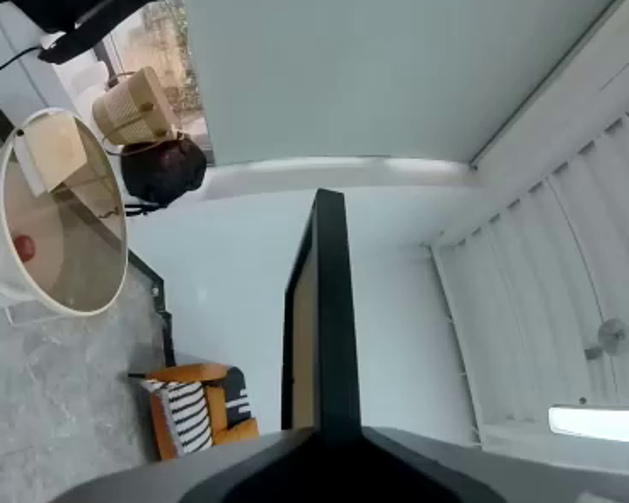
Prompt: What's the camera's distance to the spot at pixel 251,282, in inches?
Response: 82.7 in

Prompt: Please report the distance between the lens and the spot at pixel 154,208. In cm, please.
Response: 116.5 cm

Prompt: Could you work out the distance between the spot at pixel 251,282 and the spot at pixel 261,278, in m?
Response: 0.088 m

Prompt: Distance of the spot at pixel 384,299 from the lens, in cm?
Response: 226.0 cm

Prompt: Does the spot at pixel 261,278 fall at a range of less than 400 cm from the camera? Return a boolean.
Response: True

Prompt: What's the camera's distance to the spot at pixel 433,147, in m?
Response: 1.575 m

